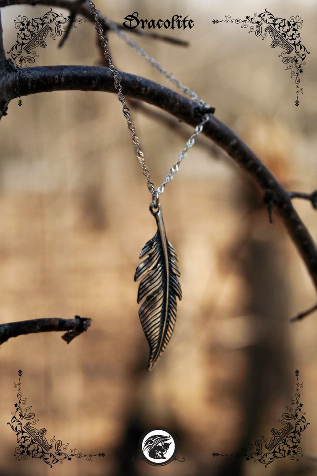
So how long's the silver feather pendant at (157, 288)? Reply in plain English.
The real-world length of the silver feather pendant at (157, 288) comes to approximately 4.1cm.
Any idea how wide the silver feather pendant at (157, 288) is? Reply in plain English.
The width across the silver feather pendant at (157, 288) works out to 1.0cm.
